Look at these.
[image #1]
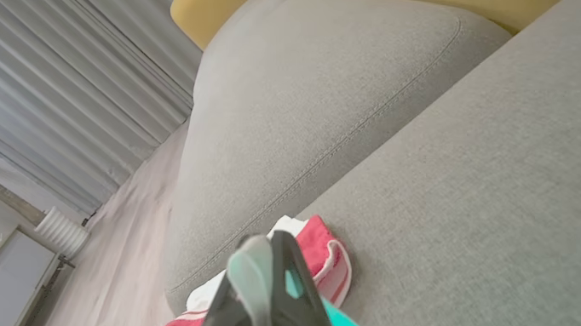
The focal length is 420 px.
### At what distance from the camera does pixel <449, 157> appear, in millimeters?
271

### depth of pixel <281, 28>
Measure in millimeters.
1054

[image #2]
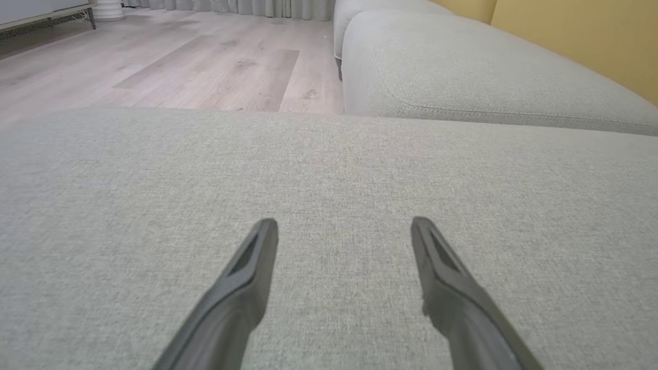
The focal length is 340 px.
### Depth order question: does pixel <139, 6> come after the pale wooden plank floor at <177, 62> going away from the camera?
yes

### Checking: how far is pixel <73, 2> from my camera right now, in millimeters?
2138

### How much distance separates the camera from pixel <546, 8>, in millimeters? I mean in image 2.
1034

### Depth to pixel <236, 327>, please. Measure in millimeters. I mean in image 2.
73

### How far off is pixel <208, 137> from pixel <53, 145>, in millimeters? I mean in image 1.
3250

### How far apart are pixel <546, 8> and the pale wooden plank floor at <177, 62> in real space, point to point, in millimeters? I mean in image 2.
1652

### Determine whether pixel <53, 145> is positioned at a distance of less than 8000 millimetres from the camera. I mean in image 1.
yes

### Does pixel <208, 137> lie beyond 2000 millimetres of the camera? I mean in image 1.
no

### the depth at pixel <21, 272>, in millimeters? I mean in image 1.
2425

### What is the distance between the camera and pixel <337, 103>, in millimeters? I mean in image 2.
1431

